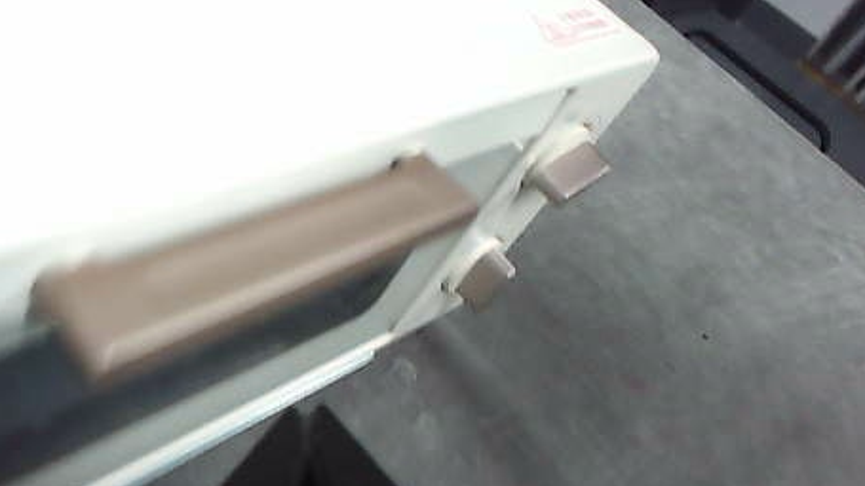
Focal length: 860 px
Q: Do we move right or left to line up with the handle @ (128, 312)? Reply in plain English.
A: I'd say left.
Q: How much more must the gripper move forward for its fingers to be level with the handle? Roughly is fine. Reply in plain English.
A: It's 0.07 metres.
